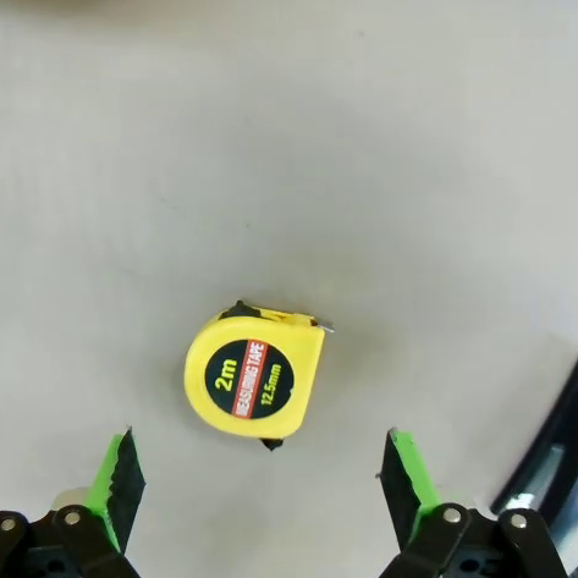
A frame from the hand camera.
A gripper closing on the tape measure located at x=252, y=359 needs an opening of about 2.2 in.
